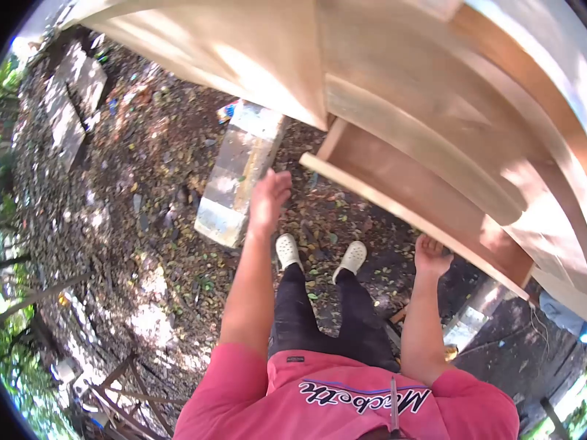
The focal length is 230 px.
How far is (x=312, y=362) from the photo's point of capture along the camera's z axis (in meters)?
0.490

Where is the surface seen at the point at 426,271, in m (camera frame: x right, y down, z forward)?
(0.322, 0.127, 0.473)

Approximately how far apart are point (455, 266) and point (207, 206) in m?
1.428

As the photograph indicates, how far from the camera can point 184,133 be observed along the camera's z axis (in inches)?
47.13

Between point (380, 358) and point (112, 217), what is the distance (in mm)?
1905

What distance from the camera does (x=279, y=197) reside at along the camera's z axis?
1.842 ft

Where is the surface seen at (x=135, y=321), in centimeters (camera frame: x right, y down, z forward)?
(-140.4, 87.2, 146.1)

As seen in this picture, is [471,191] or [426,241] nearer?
[471,191]

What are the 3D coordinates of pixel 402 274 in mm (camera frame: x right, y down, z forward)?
(638, 322, 1197)

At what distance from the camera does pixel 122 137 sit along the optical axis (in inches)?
48.07

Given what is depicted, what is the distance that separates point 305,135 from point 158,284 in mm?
1405

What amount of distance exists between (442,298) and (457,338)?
0.393m

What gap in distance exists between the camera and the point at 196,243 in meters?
1.285

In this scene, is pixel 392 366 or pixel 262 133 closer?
pixel 392 366

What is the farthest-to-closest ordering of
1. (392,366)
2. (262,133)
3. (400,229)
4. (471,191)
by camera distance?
1. (400,229)
2. (262,133)
3. (392,366)
4. (471,191)

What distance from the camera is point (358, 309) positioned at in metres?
0.674

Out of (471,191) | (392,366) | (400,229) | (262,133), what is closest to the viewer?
(471,191)

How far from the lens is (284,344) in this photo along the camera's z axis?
1.864 ft

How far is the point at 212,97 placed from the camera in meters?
1.141

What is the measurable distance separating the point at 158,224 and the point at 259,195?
1170 millimetres

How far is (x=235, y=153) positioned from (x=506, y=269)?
3.488 feet

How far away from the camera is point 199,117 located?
1.168m
